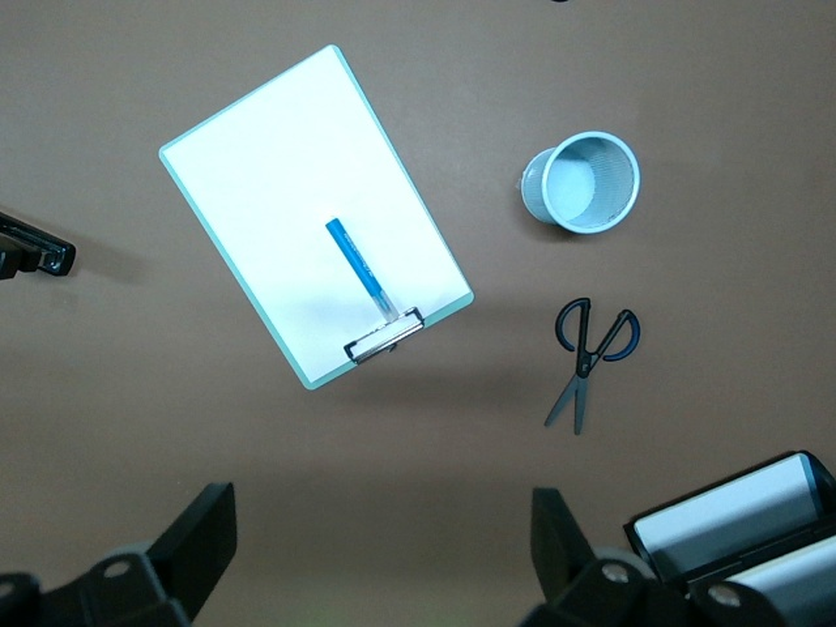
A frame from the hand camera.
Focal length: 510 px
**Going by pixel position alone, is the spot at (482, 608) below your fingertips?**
Yes.

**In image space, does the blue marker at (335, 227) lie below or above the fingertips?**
In the photo, the blue marker at (335, 227) is above the fingertips.

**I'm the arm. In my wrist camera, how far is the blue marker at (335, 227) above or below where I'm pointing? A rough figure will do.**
Around 0.11 metres up, I think.

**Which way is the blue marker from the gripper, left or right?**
Left, that's it.

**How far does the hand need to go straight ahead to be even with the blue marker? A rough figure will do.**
Approx. 0.39 metres.

